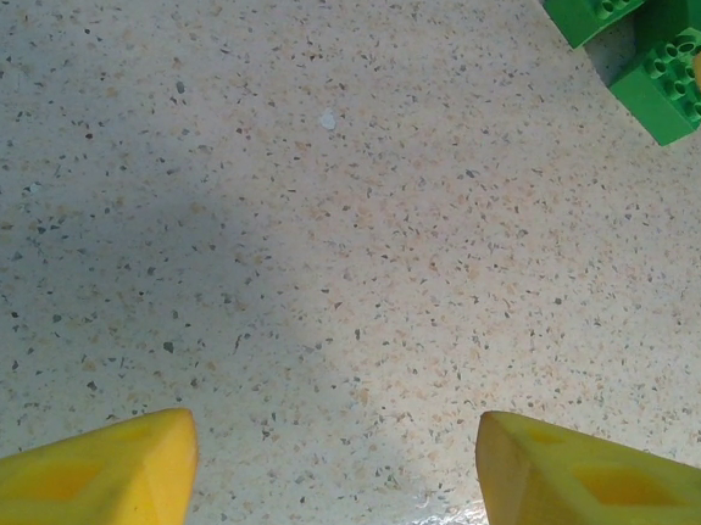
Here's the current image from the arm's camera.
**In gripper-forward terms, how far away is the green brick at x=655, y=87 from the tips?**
8.0 inches more.

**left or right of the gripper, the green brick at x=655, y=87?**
The green brick at x=655, y=87? right.

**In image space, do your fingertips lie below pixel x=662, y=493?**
No.

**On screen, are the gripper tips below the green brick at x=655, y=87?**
Yes.

